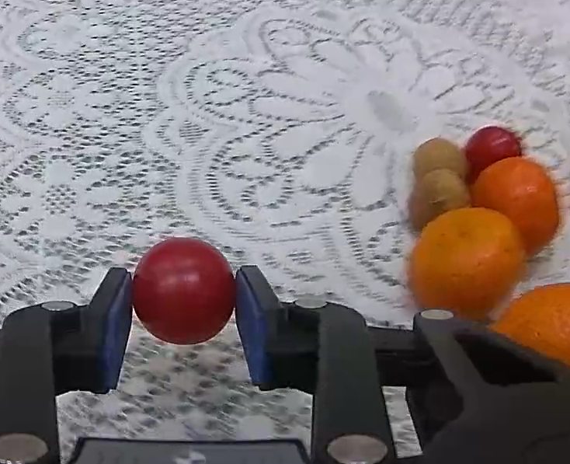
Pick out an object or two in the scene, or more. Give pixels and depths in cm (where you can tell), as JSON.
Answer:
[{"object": "small red fruit", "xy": [183, 291], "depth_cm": 14.5}, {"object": "white lace cloth", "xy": [47, 106]}]

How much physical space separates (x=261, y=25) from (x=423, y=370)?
0.313 meters

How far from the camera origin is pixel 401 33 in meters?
0.381

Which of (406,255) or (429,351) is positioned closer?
(429,351)

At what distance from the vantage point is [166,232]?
23.7cm

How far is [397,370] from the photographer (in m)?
0.099

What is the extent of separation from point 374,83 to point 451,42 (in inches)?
3.80

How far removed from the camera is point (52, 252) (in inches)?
8.62

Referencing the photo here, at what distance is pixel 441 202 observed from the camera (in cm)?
23.9

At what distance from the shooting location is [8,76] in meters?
0.292

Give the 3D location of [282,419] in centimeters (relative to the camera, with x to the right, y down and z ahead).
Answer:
(0.1, 6.3, 19.0)

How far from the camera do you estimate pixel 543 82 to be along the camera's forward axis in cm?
36.6

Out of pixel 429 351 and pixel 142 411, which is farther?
pixel 142 411

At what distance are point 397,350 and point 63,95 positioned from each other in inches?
9.84

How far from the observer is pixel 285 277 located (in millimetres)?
230

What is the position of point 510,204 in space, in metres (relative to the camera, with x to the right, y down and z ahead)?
(0.093, -0.008, 0.225)

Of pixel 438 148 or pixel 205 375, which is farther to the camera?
pixel 438 148

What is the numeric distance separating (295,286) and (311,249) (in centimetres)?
2.1
